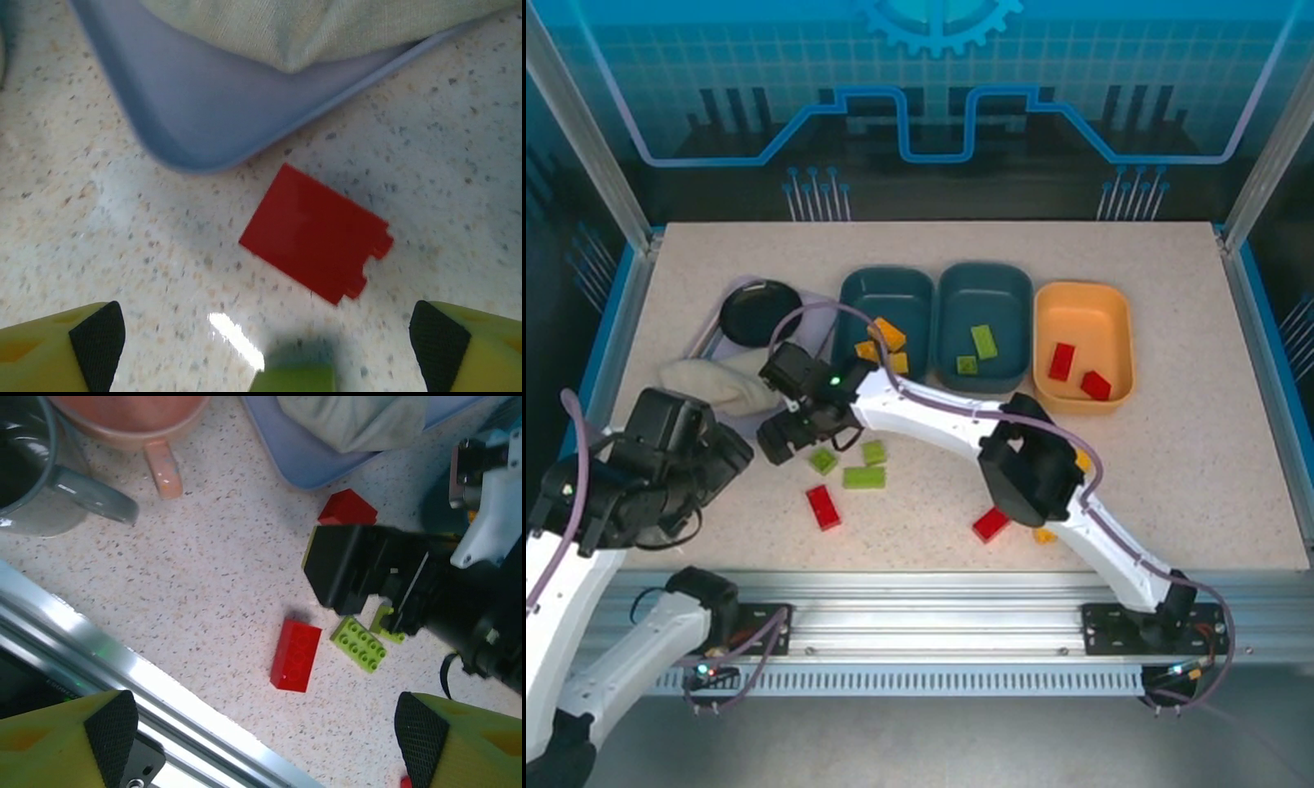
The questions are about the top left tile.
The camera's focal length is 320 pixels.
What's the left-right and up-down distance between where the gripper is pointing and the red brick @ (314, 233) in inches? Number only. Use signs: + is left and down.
-0.6, -0.7

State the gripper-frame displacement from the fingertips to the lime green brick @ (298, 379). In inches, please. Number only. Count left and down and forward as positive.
-0.5, +1.7, +0.4

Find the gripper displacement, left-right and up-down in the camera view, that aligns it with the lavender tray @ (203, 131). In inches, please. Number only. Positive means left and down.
+1.1, -1.5

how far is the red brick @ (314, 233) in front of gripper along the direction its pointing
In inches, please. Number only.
0.7

